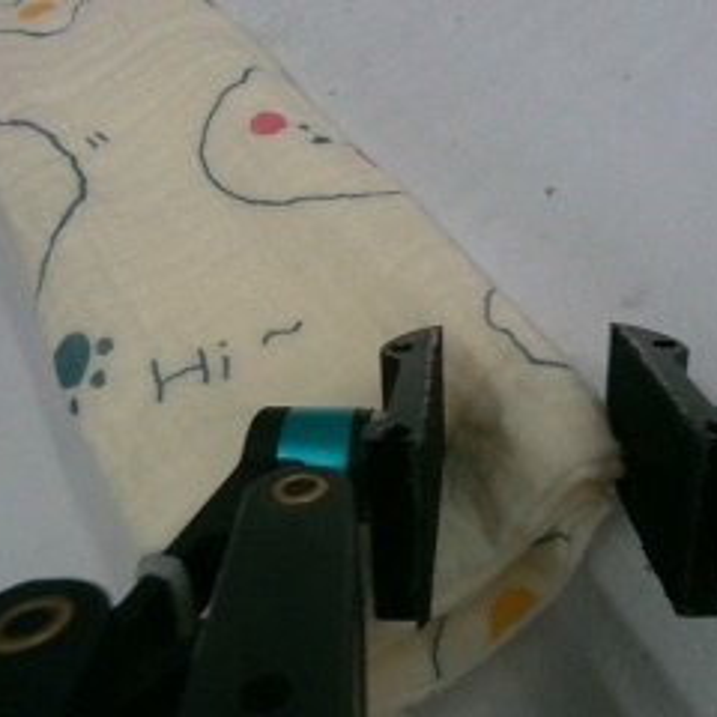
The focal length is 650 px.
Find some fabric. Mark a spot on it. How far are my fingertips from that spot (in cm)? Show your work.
Where the fingertips would meet: at (510, 395), depth ≈ 11.2 cm
Fabric: at (234, 258), depth ≈ 12.1 cm
Ahead = object depth - fingertip depth = 12.1 - 11.2 = 0.9 cm
Right of the fingertips ≈ -5.1 cm
Down from the fingertips ≈ -2.5 cm
Straight-line distance = sqrt(ahead^2 + right^2 + down^2) = sqrt(0.9^2 + (-5.1)^2 + (-2.5)^2) = 5.8 cm
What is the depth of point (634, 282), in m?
0.120
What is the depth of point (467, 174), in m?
0.141
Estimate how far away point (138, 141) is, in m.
0.149
